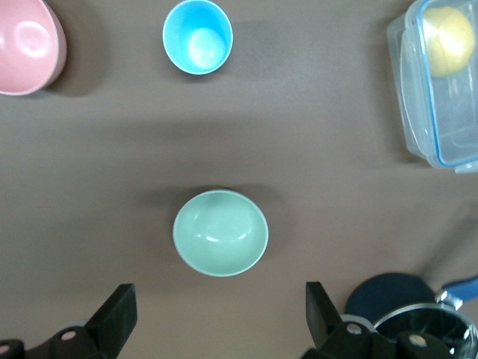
Q1. Is the gripper more to the left than the green bowl seen at 219,228 is?
A1. No

Q2. Is the gripper more to the left than the blue bowl seen at 196,29 is?
A2. No

Q3. Where along the depth axis is the blue bowl seen at 196,29, counting from the camera in inches?
A3. 14.8

